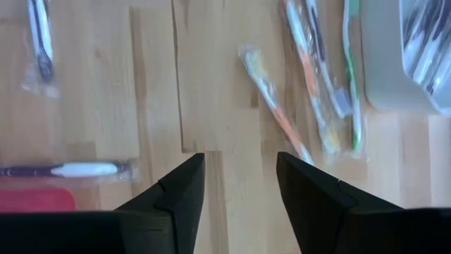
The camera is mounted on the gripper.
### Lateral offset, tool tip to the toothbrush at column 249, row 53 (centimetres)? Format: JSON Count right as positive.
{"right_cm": 1.7}

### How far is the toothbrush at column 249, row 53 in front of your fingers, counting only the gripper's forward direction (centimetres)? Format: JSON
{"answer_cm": 16.3}

